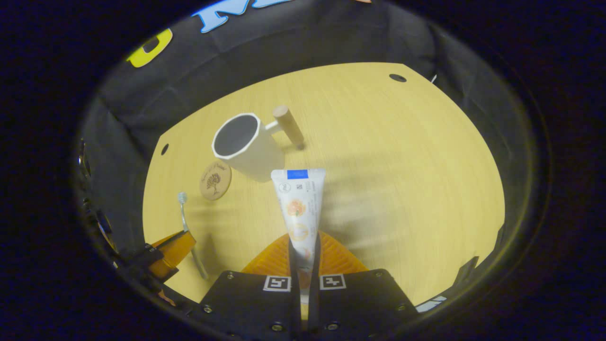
The coaster near (215,180) or the white toothpaste tube near (298,203): which one is farther away from the camera? Answer: The coaster.
The wooden desktop near (402,180) or point (177,172): which one is farther away from the camera? Answer: Point (177,172).
Point (428,181) or point (197,106): which one is farther away from the camera? Answer: Point (197,106).
Point (199,204) or point (339,194): which one is farther away from the camera? Answer: Point (199,204).
Judging from the image, how far is the wooden desktop near (402,180) from point (177,172)? Answer: 19.3 inches.
What is the distance between the camera and point (420,237)? Answer: 6.6 inches.
Please tell me the depth of point (257,196) as seen from the camera. Answer: 9.7 inches.
